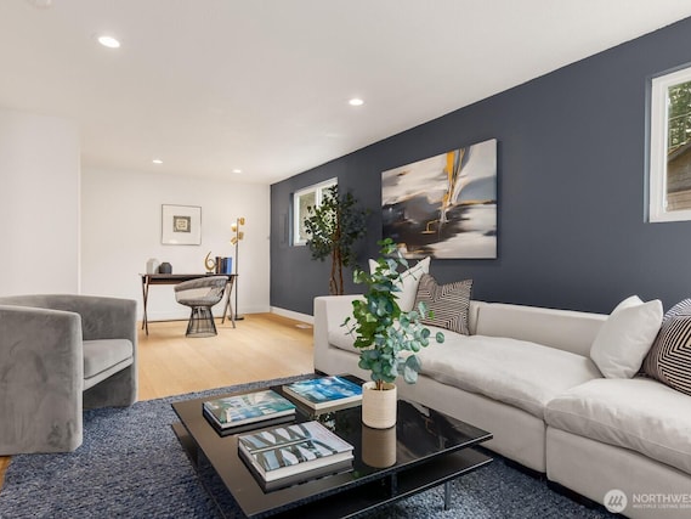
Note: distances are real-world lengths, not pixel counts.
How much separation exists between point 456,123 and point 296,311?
375 cm

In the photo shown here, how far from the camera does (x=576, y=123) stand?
113 inches

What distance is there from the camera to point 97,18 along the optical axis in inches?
87.7

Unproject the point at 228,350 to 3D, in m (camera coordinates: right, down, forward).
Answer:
(-1.20, 0.94, 4.22)

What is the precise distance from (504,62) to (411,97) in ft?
2.61

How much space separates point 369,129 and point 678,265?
2.81 m

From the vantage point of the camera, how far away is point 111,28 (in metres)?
2.33

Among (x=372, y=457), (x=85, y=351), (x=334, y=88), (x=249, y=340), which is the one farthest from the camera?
(x=249, y=340)

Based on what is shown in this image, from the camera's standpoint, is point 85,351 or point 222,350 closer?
point 85,351

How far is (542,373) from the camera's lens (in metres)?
1.95

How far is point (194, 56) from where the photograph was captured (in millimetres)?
2663

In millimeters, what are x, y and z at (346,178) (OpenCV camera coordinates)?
(10, -1027, 5240)

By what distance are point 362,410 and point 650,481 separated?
0.99m

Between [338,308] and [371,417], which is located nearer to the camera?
[371,417]

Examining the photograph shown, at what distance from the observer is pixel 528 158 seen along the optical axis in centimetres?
318

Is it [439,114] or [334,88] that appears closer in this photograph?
[334,88]

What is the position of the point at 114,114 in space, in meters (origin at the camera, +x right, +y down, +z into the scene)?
(-2.13, -1.33, 3.74)

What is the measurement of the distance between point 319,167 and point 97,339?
3904 millimetres

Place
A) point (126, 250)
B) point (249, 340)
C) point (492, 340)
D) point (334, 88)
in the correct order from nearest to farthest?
point (492, 340) → point (334, 88) → point (249, 340) → point (126, 250)

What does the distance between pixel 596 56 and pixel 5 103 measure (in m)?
4.64

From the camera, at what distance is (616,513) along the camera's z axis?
157 centimetres

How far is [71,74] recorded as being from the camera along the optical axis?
115 inches

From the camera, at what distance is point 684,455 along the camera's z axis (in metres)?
1.36
